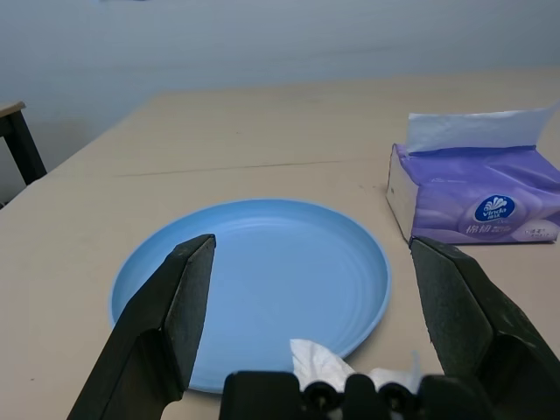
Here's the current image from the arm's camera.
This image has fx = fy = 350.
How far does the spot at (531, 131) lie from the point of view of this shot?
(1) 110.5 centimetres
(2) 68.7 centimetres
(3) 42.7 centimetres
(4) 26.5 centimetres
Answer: (4) 26.5 centimetres
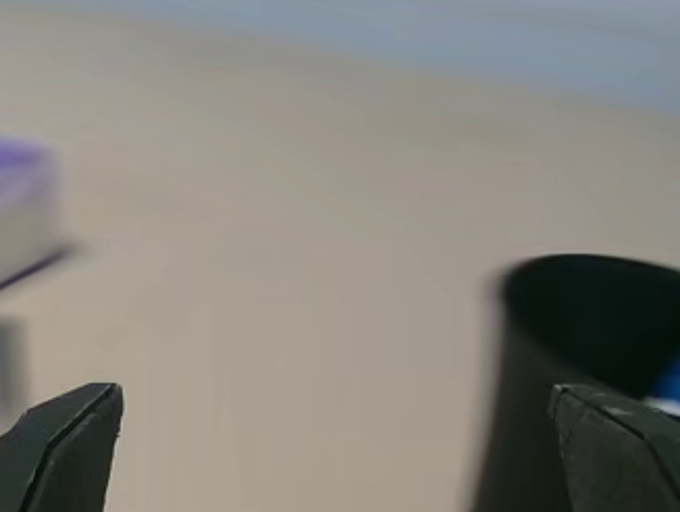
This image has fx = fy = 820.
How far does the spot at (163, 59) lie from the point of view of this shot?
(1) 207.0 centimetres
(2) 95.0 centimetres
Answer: (2) 95.0 centimetres
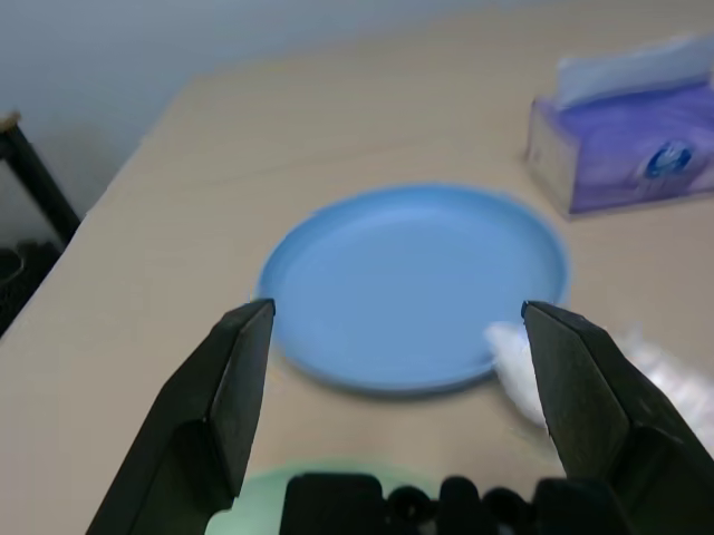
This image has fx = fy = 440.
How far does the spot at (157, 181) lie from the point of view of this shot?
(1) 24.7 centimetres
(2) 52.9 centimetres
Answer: (2) 52.9 centimetres
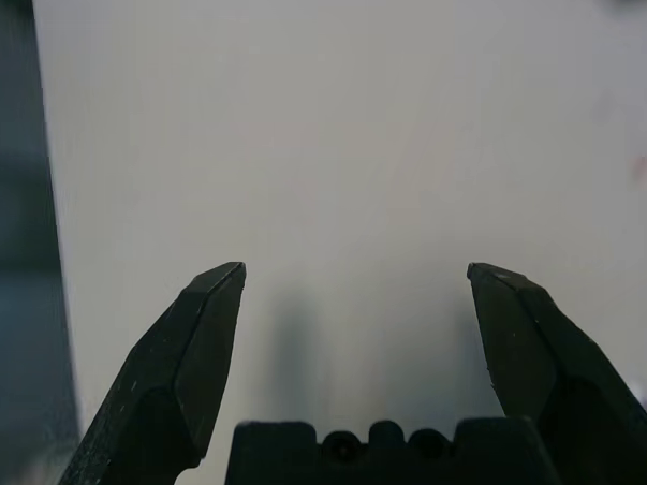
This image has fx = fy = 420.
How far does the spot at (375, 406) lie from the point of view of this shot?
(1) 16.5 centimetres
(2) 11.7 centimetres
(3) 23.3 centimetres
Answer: (1) 16.5 centimetres
